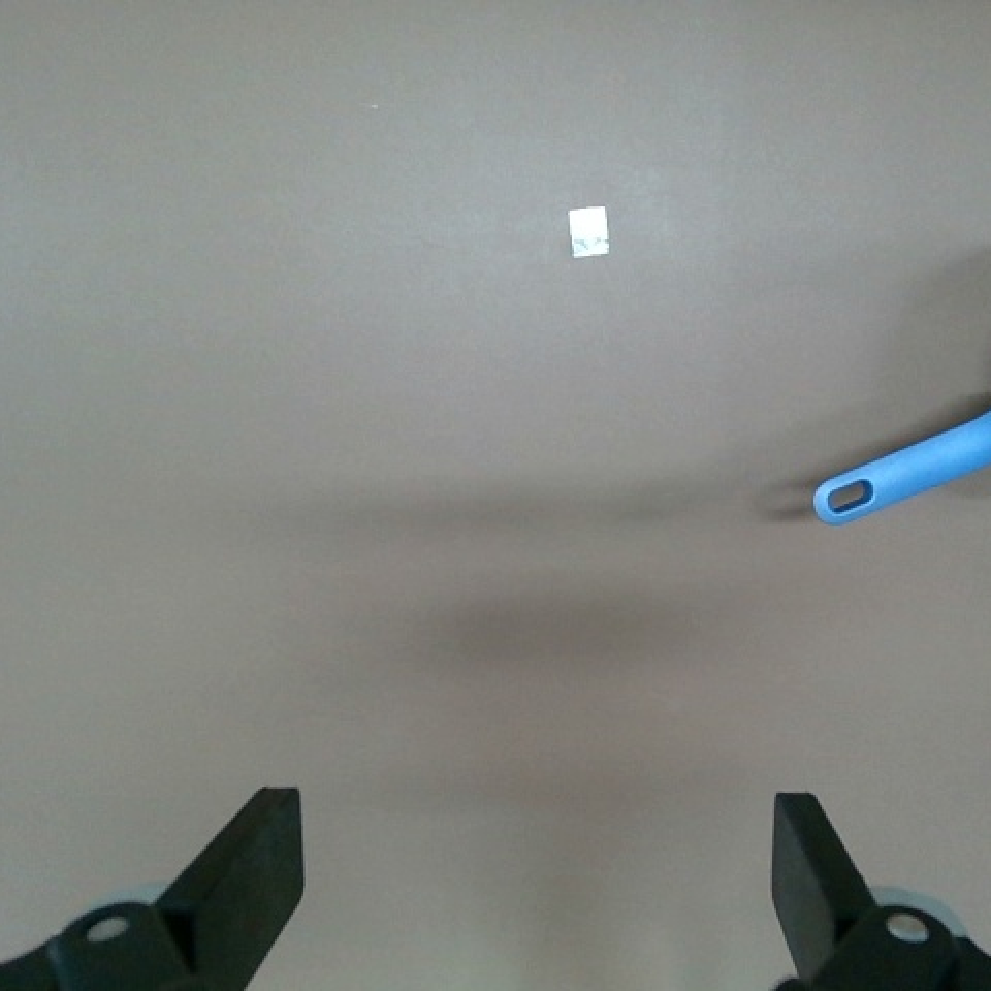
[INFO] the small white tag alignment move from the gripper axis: Right by 7 millimeters, up by 211 millimeters.
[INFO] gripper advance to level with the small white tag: 392 millimeters.
